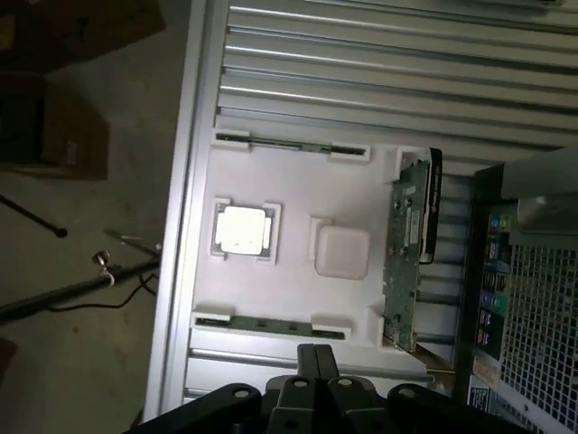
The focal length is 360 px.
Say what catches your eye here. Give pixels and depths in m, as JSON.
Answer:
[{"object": "ram", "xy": [272, 323], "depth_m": 0.331}, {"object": "CPU", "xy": [242, 228], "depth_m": 0.326}, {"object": "card", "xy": [407, 254], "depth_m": 0.282}, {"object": "white tray", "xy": [289, 207], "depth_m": 0.339}]

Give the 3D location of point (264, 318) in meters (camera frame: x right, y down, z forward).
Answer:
(-0.023, 0.093, 0.338)

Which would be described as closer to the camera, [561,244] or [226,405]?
[226,405]

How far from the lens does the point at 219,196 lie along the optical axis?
0.340m

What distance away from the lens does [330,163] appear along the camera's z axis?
0.339 metres

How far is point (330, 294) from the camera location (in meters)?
0.339

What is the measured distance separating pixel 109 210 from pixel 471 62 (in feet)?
3.866

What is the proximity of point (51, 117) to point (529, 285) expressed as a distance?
1071mm

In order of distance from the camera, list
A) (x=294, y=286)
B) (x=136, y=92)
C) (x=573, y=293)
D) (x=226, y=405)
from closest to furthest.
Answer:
(x=226, y=405)
(x=573, y=293)
(x=294, y=286)
(x=136, y=92)

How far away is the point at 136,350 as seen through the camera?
120.4 cm

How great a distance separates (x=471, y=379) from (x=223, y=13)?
426mm

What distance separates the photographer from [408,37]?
1.148 ft

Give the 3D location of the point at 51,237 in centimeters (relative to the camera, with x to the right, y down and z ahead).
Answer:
(-82.1, 5.6, 121.8)

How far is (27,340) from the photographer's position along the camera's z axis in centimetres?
122.1

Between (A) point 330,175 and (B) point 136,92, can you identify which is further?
(B) point 136,92

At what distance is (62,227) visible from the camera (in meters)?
1.217

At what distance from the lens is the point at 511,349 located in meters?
0.281

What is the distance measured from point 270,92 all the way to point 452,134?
18.5 centimetres
